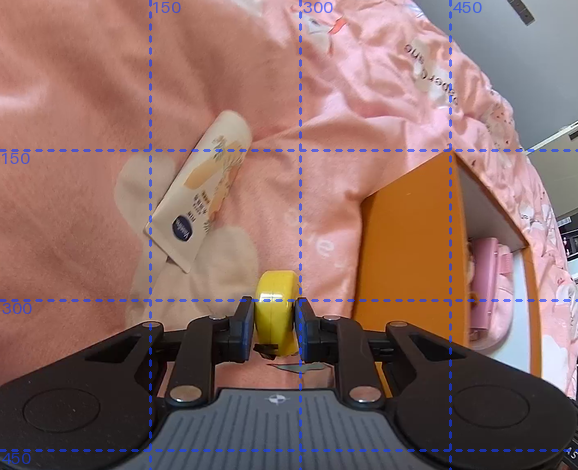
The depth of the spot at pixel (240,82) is 215 mm.
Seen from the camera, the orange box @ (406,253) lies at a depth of 224 mm.
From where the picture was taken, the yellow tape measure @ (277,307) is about 135 mm away.
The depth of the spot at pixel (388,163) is 308 mm.
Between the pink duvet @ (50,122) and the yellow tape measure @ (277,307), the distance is 131 mm.
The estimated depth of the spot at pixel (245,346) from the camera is 97 mm.
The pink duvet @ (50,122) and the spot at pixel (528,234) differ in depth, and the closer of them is the pink duvet @ (50,122).
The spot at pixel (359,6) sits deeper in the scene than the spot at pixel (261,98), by 199 mm.
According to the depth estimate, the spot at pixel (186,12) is 160 mm from the camera.
